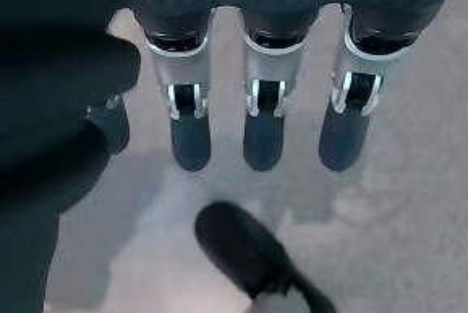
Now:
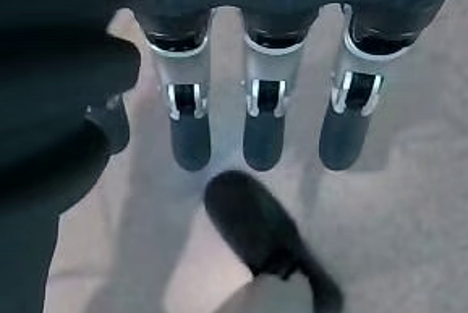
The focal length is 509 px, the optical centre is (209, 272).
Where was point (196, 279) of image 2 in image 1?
[193, 308]
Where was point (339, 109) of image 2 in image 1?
on the gripper
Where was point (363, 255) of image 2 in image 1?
[348, 267]
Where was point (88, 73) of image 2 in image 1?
on the gripper
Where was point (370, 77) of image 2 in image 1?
on the gripper
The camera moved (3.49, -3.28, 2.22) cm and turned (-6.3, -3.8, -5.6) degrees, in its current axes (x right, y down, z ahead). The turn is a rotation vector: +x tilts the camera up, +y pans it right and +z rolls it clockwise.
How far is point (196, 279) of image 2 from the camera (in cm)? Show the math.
In image 1: (193, 308)
Lens distortion: small
With the camera's turn undone = (193, 308) rotated by (6.3, 3.8, 5.6) degrees = (226, 252)
Shift in x = 226 - 196 = 30 px
Pixels from centre = 226 - 209 = 17 px
Depth = (focal length * move right - pixels from centre * move ahead) / shift = (509 * 3.49 - 17 * 2.22) / 30 = (1776.41 - 37.74) / 30 = 1738.67 / 30 = 58.0 cm
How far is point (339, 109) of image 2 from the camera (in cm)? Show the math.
In image 1: it moves with the camera, so can't triangulate
Depth by eye ≈ 17.1 cm
